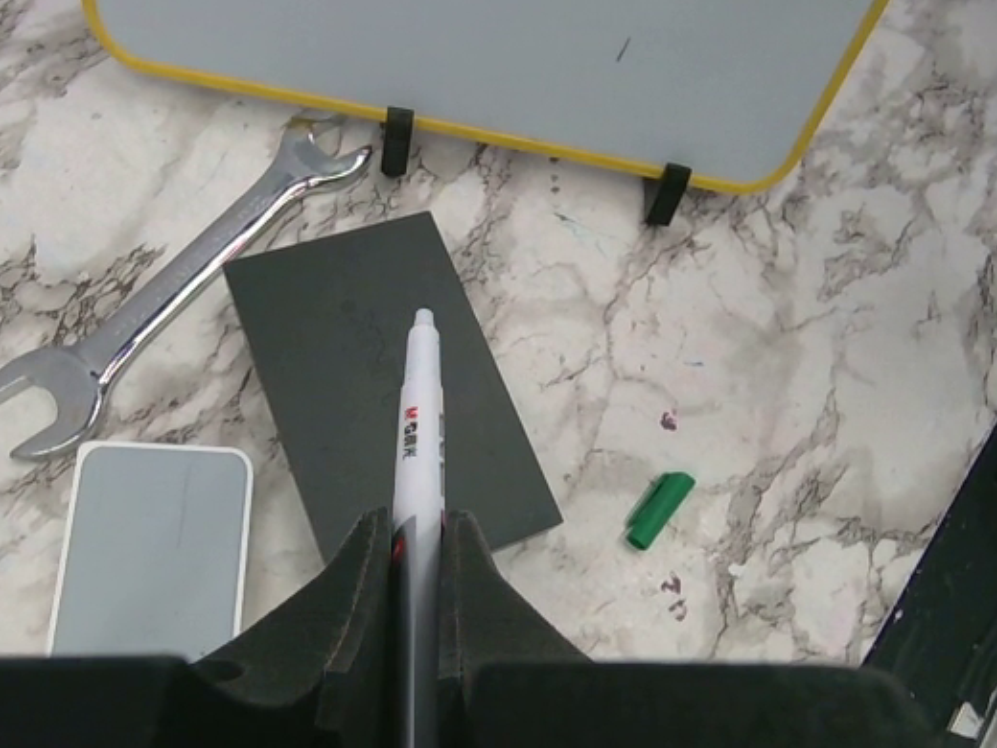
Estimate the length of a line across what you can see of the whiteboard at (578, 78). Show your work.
Physical size ≈ 31.6 cm
Opposite edges: (175, 78), (842, 78)
Size in pixels = 842 − 175 = 667 px
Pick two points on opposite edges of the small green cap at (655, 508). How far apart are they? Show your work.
Physical size ≈ 4.2 cm
Opposite edges: (629, 544), (681, 473)
Size in pixels = √((681 − 629)² + (544 − 473)²) = 88 px
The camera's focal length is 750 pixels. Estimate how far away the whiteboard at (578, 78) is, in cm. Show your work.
Depth = focal length × physical size ÷ size in pixels = 750 × 31.6 ÷ 667 = 35.5 cm
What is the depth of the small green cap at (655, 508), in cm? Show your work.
Depth = focal length × physical size ÷ size in pixels = 750 × 4.2 ÷ 88 = 35.8 cm
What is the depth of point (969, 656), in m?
0.357
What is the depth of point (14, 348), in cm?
32.9
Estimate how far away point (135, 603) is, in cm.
28.5
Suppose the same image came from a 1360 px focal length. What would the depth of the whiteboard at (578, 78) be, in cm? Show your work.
Depth = focal length × physical size ÷ size in pixels = 1360 × 31.6 ÷ 667 = 64.4 cm
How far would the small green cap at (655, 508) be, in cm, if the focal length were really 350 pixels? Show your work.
Depth = focal length × physical size ÷ size in pixels = 350 × 4.2 ÷ 88 = 16.7 cm
